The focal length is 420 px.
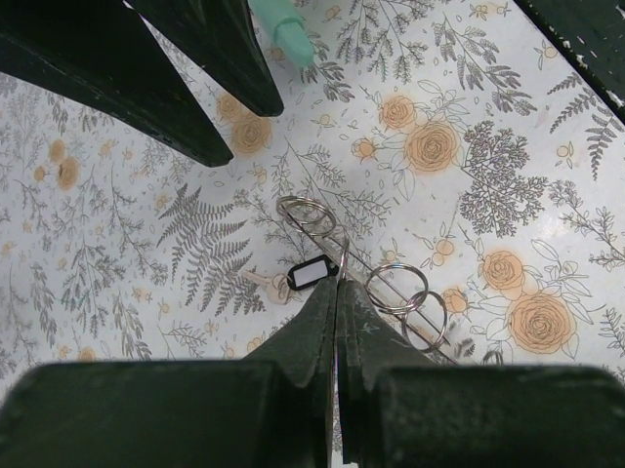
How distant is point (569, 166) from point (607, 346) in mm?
118

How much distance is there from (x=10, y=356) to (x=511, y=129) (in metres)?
0.60

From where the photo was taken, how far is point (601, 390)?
1.18 inches

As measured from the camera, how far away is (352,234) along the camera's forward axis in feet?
1.10

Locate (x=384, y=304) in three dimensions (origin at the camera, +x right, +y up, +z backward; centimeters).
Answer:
(5.4, -5.3, -31.0)

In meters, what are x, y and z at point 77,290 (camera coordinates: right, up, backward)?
(-0.259, -0.063, -0.487)

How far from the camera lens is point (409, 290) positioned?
307 millimetres

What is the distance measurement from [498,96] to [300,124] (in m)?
0.17

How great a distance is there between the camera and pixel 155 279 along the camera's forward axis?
1.414ft

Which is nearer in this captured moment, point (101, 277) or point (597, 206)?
point (597, 206)

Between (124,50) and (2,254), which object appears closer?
(124,50)

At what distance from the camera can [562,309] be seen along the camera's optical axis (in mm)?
256

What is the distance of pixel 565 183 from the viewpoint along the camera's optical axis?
0.27 meters

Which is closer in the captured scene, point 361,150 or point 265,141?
point 361,150

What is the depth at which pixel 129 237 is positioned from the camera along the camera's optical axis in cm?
45.7

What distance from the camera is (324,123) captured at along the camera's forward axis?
0.36m

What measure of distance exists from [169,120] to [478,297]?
0.742 ft

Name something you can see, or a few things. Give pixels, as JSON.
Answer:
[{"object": "hoop", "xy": [371, 289]}]
